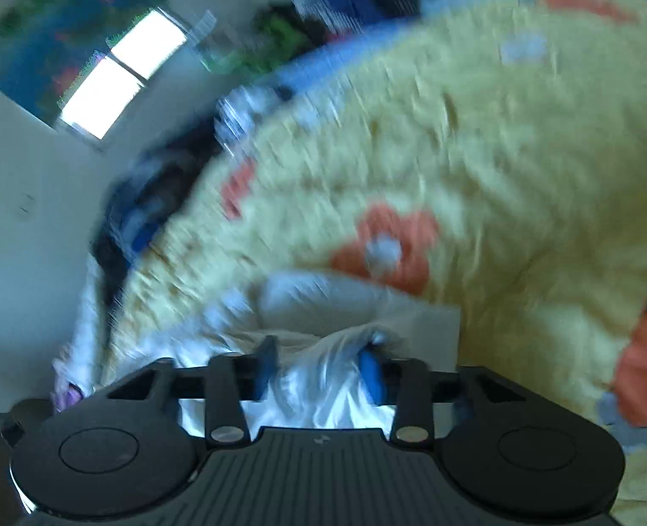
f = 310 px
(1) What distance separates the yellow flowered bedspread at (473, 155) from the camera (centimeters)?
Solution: 19.8
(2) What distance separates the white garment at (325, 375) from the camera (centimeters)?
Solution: 12.3
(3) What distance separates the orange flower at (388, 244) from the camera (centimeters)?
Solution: 21.5
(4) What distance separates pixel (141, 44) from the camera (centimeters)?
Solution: 157.7
